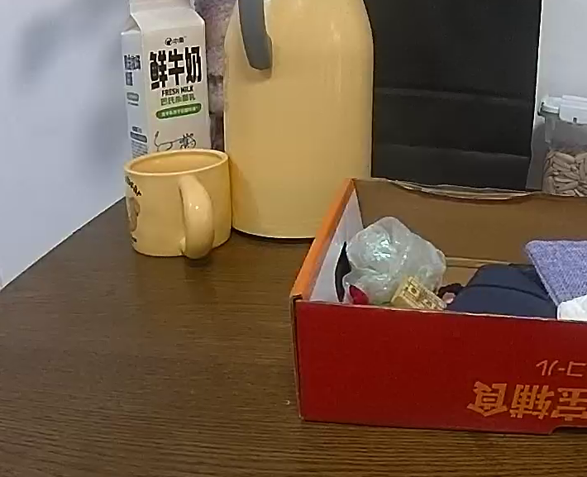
**Is it pixel <340, 178> or pixel <568, 207> that's closer to the camera? Format: JSON**
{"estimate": "pixel <568, 207>"}

**Does the gap between the lens and pixel <342, 207> exceed 900 mm? Format: JSON**
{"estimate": false}

**i need the depth for pixel <155, 374>
In millimeters, please. Format: JSON**
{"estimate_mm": 361}

**Using depth, how far is pixel <568, 207> from pixel <455, 238> in millimeters? Format: JSON**
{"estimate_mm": 96}

**What's the distance to pixel <455, 238> from the camera position in millimeters? Format: JSON**
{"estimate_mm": 489}

**What's the length of the vector from pixel <155, 374> to pixel <251, 192> in millimeters? Format: JSON**
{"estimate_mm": 236}

**What's the distance to pixel <264, 304> from the camera position in millimeters? Format: JSON**
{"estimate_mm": 441}

**Say the depth of pixel <251, 192>. In millimeters, please. Format: JSON**
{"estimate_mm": 558}

